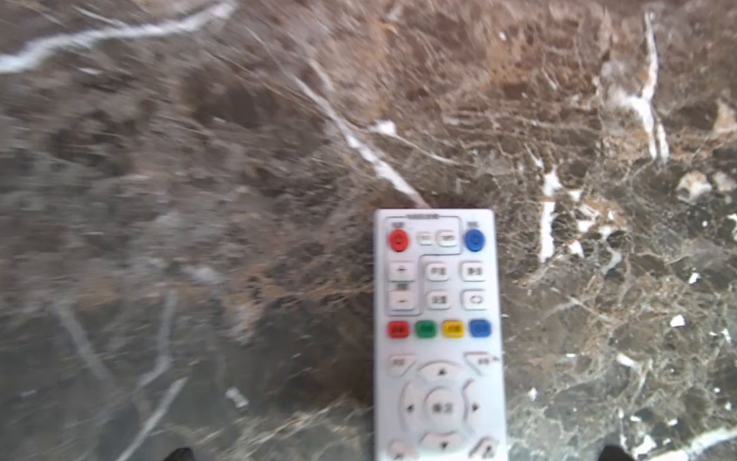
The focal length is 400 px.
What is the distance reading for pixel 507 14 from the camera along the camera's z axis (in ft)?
0.642

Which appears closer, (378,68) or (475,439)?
(475,439)

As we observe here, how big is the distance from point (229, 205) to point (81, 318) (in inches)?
2.91

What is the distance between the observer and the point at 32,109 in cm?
19.3

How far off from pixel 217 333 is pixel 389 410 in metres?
0.078

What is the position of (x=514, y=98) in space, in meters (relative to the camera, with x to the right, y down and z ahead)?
(0.070, -0.058, 0.188)

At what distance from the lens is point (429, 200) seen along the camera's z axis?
0.598 feet

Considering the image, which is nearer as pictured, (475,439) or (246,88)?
(475,439)

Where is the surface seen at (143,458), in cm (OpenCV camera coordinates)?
(-8.9, 8.5, 16.6)

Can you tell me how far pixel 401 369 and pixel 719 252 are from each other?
0.153m

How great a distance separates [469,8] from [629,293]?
14.5cm

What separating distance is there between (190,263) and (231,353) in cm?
4.0

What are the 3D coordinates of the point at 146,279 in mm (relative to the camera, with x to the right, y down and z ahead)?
(-94, 20, 179)

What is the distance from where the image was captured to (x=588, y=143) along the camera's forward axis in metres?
0.184

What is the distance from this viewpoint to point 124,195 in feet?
0.608

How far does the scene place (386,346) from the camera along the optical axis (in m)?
0.156

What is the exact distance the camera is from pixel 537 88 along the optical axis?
189 millimetres

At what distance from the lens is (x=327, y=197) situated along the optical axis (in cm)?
18.3

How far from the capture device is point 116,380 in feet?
0.564

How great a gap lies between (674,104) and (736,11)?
0.198ft

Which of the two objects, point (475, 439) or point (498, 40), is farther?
point (498, 40)

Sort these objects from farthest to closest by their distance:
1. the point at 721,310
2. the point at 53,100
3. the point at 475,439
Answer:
the point at 53,100
the point at 721,310
the point at 475,439

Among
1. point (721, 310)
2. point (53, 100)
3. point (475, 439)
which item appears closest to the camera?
point (475, 439)
